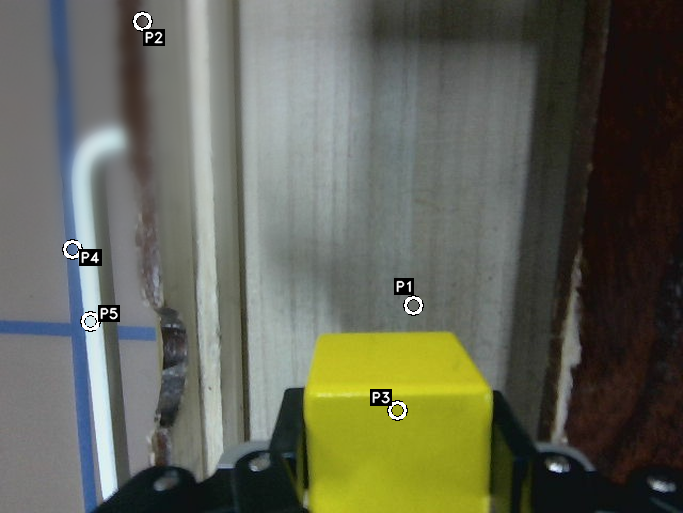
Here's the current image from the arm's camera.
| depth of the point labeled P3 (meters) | 0.13 |
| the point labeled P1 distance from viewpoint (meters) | 0.23 |
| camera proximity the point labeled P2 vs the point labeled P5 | point labeled P2 |
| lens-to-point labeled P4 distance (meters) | 0.35 |
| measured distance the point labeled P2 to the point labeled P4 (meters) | 0.26 |
